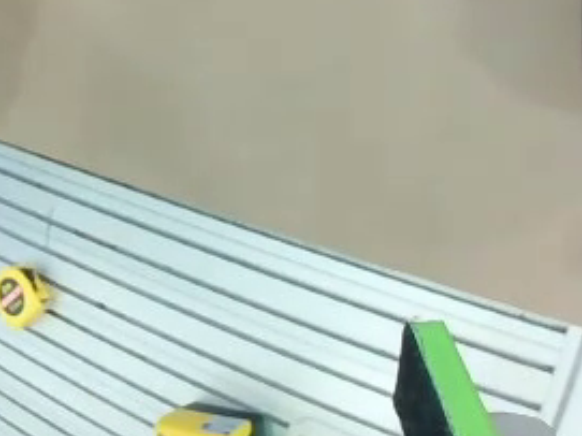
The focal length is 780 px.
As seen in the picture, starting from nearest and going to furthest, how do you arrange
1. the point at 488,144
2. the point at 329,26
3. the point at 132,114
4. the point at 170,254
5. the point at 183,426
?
the point at 488,144 → the point at 329,26 → the point at 132,114 → the point at 183,426 → the point at 170,254

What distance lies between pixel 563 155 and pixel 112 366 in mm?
485

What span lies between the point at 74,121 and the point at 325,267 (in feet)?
0.72

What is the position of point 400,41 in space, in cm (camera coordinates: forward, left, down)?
(41.2, -6.0, -9.3)

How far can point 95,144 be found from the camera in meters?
0.52

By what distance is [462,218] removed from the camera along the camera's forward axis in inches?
16.24

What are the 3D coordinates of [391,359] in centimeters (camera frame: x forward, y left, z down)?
(58.5, -7.7, 10.8)

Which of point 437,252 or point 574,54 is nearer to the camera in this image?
point 574,54

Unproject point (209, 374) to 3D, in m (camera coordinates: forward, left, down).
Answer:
(0.668, 0.068, 0.136)

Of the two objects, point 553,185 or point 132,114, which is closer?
point 553,185

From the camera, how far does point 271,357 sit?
63.4 centimetres

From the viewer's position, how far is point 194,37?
18.49 inches

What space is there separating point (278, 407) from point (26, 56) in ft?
1.13

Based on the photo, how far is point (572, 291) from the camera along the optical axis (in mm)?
391

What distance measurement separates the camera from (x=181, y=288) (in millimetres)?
667

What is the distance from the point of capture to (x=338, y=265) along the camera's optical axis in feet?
1.96

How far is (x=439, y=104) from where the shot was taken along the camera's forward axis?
1.339ft

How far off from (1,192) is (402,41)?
1.647 ft

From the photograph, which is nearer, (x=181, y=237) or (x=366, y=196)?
(x=366, y=196)

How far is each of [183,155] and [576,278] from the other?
24.7 centimetres

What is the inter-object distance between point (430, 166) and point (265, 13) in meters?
0.13

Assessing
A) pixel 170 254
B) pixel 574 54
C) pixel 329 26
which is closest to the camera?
pixel 574 54

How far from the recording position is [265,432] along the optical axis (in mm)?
645
